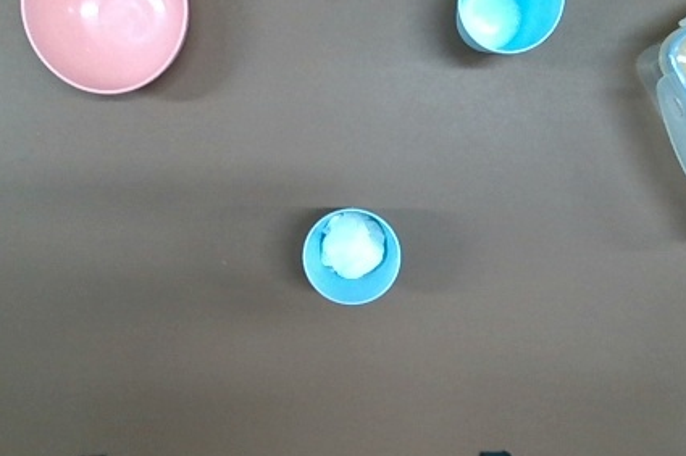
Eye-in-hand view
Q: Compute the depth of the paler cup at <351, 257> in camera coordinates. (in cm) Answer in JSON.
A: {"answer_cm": 55.4}
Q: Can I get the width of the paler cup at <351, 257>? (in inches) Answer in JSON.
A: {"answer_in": 3.4}
